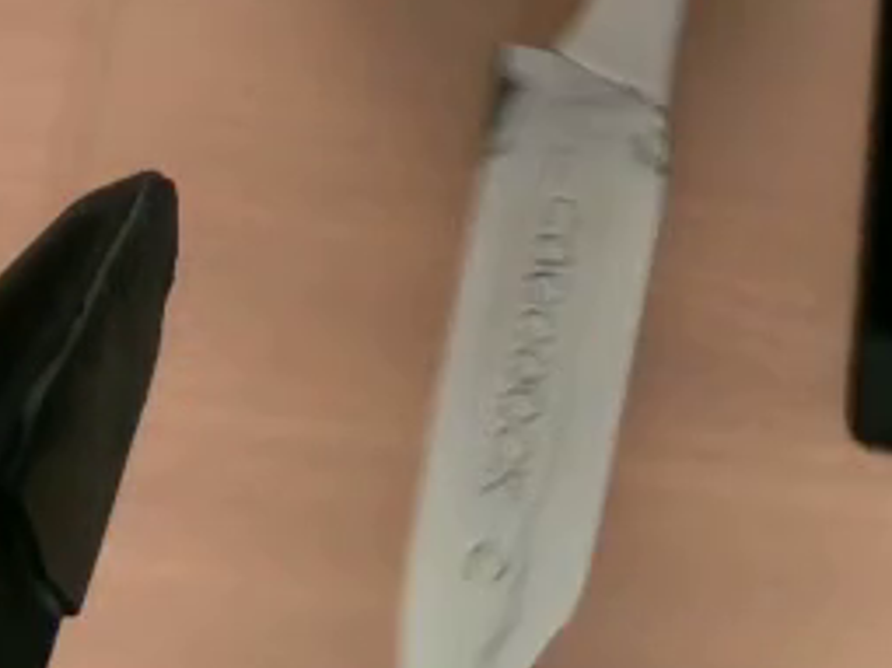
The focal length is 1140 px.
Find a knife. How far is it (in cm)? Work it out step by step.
Pixel: (529, 393)
Endpoints: (480, 185), (659, 220)
Size in the image = sqrt((659 - 480)**2 + (220 - 185)**2) = 182 px
Actual size ~ 4.2 cm
Distance = focal length * actual size / size in the image = 1140 * 4.2 / 182 = 26.3 cm
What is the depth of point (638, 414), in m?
0.262
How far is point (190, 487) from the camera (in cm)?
26.3
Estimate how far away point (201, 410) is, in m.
0.266
